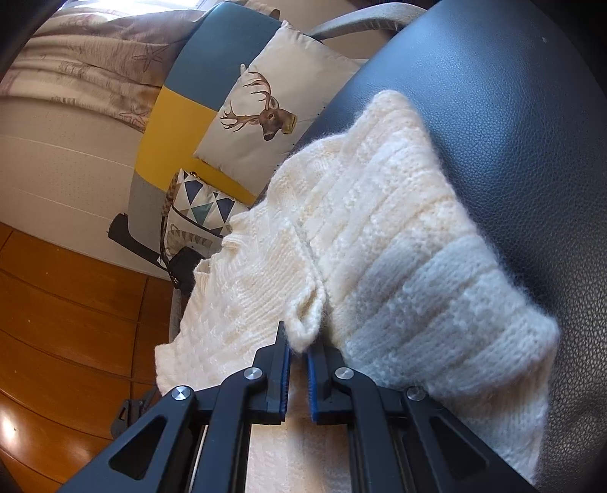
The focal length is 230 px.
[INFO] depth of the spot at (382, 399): 2.7in
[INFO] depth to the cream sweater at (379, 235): 3.4in
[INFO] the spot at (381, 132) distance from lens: 3.6in
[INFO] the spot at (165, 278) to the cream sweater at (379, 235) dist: 68.3in
